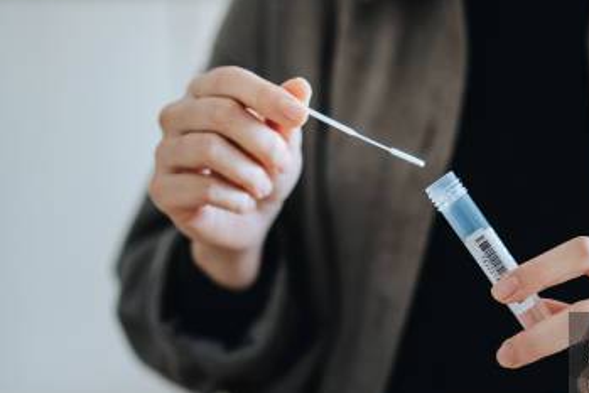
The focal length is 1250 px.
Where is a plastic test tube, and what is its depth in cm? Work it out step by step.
Pixel: (481, 242)
Endpoints: (437, 179), (537, 321)
Apparent size = √((537 - 437)² + (321 - 179)²) = 174 px
Actual size ≈ 9.9 cm
Distance from the camera = focal length × actual size / apparent size = 1250 × 9.9 / 174 = 71.1 cm
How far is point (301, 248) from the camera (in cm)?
100.6
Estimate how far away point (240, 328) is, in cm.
97.0
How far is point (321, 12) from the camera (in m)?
1.000
